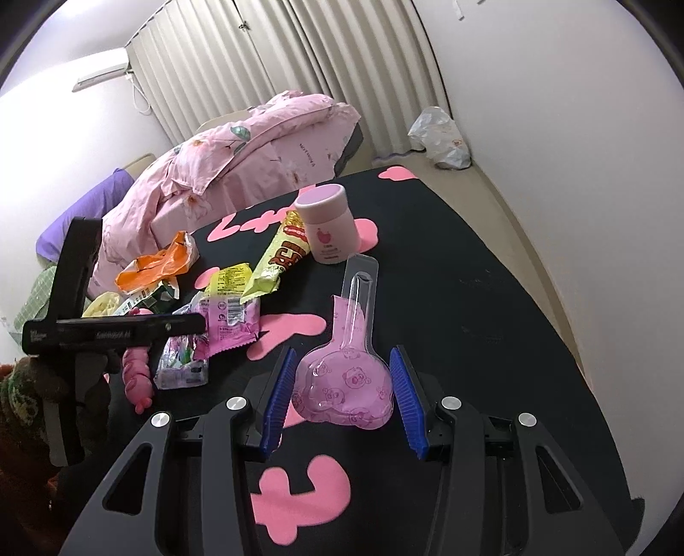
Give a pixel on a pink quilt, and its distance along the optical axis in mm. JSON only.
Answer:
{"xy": [240, 171], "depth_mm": 523}

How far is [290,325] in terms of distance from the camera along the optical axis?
0.21 m

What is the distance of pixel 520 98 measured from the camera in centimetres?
50.3

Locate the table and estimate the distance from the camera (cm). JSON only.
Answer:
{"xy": [492, 300], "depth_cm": 17.3}

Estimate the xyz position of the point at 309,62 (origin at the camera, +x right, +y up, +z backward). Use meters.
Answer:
(-0.266, 1.814, -1.542)

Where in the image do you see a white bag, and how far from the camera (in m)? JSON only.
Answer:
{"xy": [440, 137], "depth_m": 1.377}

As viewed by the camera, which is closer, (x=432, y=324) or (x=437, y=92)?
(x=432, y=324)

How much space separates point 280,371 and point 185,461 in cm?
5.2

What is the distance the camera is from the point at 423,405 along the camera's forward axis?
77mm

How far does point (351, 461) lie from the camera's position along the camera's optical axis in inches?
4.73

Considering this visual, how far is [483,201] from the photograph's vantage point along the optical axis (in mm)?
1120

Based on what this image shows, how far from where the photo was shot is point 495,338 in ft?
0.49

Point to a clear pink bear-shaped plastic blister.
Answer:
(344, 385)

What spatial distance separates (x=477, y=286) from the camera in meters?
0.19

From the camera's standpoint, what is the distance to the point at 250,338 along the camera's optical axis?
0.21 metres

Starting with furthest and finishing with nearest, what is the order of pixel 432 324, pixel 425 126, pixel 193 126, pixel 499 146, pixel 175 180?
pixel 193 126
pixel 425 126
pixel 499 146
pixel 175 180
pixel 432 324

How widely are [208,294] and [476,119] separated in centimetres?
148.2

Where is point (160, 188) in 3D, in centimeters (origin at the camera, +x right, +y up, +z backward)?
(-55.0, 29.7, -61.8)

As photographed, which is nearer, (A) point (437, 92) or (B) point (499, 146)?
(B) point (499, 146)

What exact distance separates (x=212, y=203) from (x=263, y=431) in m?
0.61

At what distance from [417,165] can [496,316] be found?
1838 millimetres

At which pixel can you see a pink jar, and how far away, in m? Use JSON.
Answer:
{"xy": [327, 223], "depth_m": 0.235}
